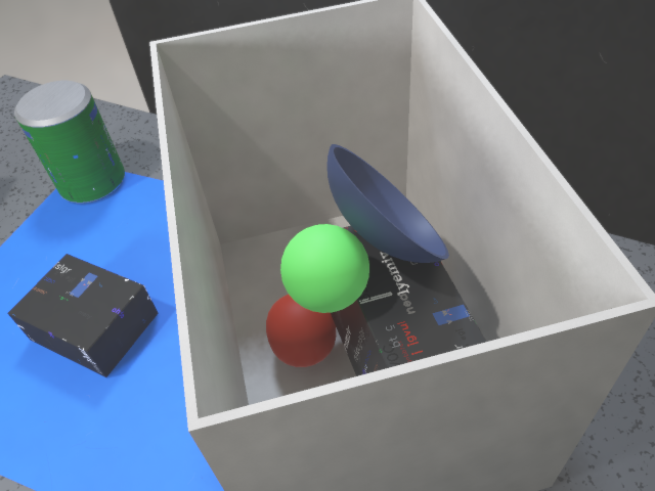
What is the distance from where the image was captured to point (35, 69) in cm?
210.5

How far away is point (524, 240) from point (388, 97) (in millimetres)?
205

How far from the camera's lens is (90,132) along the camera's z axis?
1.929 ft

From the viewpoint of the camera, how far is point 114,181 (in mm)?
639

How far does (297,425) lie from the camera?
0.802 ft

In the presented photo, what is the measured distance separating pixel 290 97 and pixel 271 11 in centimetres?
42.6

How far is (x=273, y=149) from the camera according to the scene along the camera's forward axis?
0.51 meters

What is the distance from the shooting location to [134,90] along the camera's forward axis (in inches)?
77.49

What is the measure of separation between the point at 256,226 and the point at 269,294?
76 millimetres

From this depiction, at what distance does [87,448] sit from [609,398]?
1.323 feet

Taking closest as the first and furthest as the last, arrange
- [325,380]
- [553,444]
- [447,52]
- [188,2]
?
[553,444], [447,52], [325,380], [188,2]

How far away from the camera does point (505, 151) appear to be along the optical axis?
1.149 feet

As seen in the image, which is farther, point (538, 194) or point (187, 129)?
point (187, 129)

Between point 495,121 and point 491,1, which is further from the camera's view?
point 491,1

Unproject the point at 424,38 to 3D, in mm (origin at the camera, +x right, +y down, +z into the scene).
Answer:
(72, -154, 439)

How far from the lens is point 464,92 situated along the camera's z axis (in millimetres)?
389

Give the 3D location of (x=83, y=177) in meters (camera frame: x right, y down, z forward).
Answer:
(-0.252, -0.070, 0.610)

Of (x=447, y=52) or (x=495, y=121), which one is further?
(x=447, y=52)

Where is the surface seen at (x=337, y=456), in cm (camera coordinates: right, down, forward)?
(0.5, 10.0, 27.9)

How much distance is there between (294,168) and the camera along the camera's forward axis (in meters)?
0.53

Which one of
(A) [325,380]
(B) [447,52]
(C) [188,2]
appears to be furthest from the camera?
(C) [188,2]

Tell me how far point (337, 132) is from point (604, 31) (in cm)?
36.3

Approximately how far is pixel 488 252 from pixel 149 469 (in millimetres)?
296
